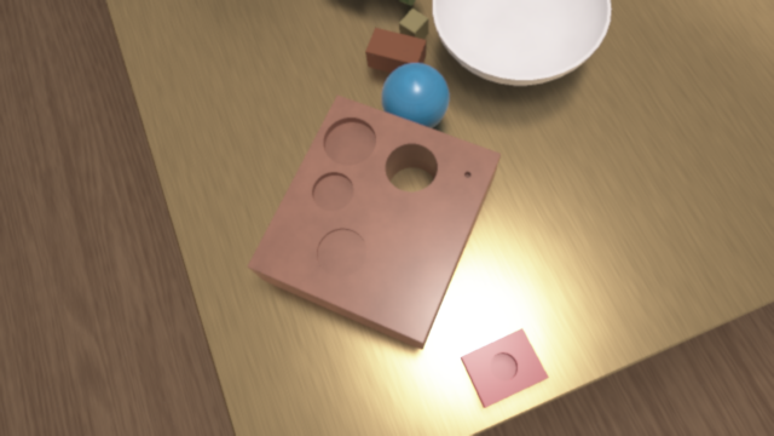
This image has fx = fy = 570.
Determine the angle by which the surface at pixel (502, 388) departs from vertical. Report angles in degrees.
90

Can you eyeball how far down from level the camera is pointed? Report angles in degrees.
70

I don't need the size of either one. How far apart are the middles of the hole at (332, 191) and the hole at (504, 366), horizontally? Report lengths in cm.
21.7

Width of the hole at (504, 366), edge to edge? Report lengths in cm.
2.4

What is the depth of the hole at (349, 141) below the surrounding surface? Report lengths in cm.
1.0

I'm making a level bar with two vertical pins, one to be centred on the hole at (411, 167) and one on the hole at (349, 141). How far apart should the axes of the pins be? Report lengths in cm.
6.5

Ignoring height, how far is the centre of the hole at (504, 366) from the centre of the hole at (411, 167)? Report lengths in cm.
19.4

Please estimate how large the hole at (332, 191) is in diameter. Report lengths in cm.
3.9

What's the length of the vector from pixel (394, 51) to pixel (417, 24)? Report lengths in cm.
4.2

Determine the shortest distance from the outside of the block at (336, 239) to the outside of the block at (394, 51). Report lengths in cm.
7.2

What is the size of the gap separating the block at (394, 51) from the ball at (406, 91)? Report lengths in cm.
1.0

